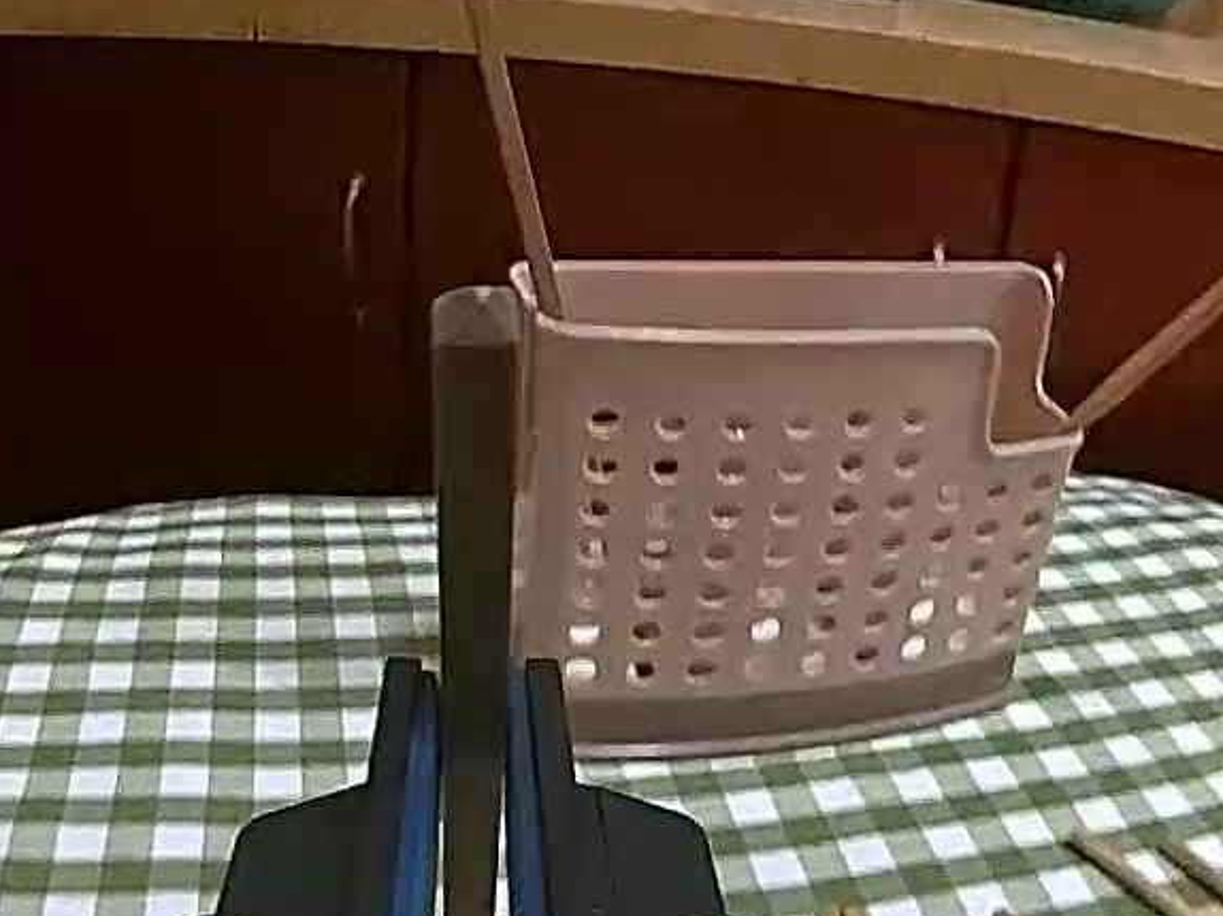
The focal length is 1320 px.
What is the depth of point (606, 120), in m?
0.769
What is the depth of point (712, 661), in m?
0.396
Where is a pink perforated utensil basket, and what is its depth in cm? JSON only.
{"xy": [787, 478], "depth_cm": 37.3}
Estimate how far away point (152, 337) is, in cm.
90.9
